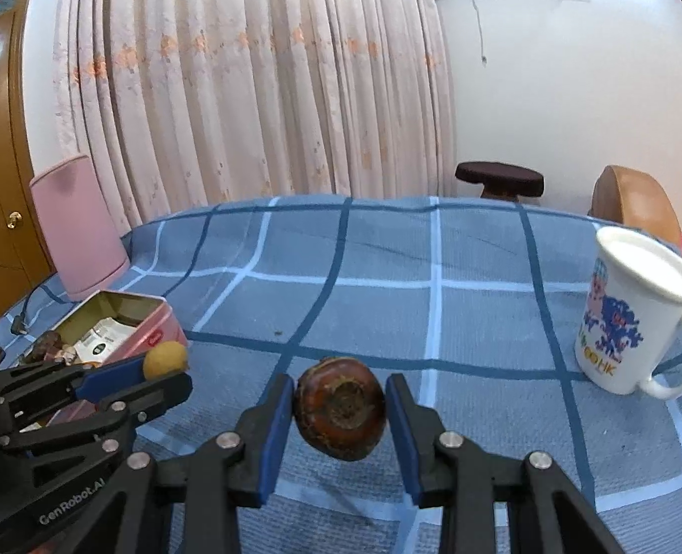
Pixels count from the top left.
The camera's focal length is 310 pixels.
For the log: distance between the surface at column 327, row 324 and the surface at column 434, row 182?
They're about 2.170 m apart.
For the log: distance between the surface at column 406, row 279 and the surface at column 222, row 228?
They're about 0.261 m apart.
For the log: distance between the surface at column 111, row 403 and the surface at column 336, row 47?
They're about 1.688 m apart.
Tell me which of the surface at column 434, row 182 and the surface at column 327, row 324 is more distant from the lens.
The more distant is the surface at column 434, row 182.
What's the range from the camera to the surface at column 336, row 47?
The surface at column 336, row 47 sits about 1.244 m away.
The surface at column 406, row 279 is how far from the camera?
Close to 0.290 m.
